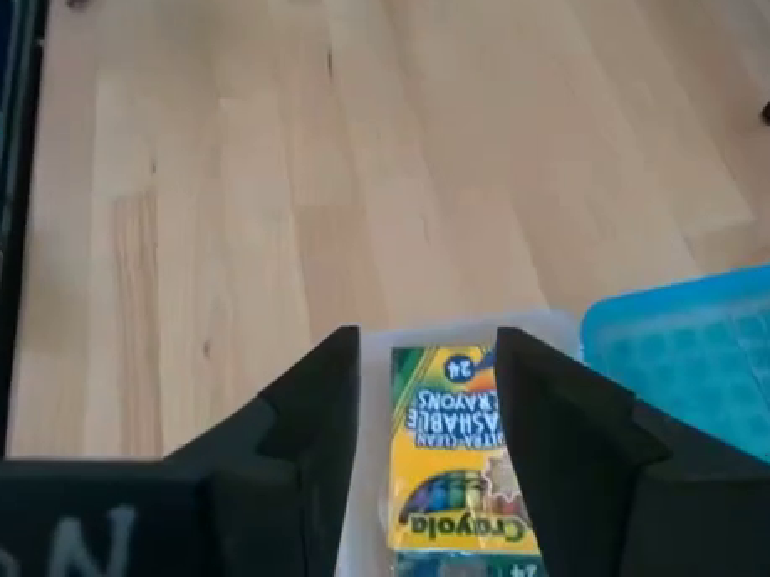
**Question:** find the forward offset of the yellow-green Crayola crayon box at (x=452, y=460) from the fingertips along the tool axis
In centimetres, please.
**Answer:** 11.4 cm

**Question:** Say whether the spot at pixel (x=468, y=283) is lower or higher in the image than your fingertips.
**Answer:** higher

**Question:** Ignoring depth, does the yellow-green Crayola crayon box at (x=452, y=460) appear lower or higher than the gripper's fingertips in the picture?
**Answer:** lower

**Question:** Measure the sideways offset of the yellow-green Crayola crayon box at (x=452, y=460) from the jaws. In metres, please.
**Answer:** right: 0.028 m

